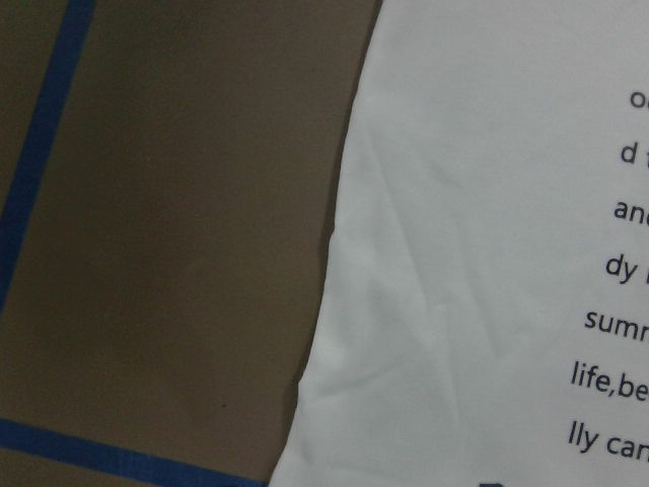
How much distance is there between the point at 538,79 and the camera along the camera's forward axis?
17.7 cm

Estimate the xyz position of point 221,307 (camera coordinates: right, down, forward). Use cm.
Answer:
(-3.7, 2.2, 17.0)

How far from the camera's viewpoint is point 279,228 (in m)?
0.17

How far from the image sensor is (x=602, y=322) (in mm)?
166

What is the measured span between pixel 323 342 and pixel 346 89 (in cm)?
9.2

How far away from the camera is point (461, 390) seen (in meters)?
0.16

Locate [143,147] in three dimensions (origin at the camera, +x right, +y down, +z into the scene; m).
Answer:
(-0.065, -0.035, 0.169)

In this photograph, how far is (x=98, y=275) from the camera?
16.7 centimetres

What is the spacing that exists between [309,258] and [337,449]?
67 mm

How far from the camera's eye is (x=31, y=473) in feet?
0.52

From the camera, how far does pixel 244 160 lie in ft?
0.56

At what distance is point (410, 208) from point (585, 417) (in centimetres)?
9.5

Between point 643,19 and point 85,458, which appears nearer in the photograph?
point 85,458

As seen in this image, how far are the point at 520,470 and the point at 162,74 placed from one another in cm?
18.8

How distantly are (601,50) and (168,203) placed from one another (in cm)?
17.3

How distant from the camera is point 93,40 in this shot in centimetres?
16.8

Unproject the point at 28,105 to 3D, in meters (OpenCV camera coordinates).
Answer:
(-0.105, -0.050, 0.166)

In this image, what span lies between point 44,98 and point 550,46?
0.19 meters

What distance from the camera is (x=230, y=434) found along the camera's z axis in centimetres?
16.8
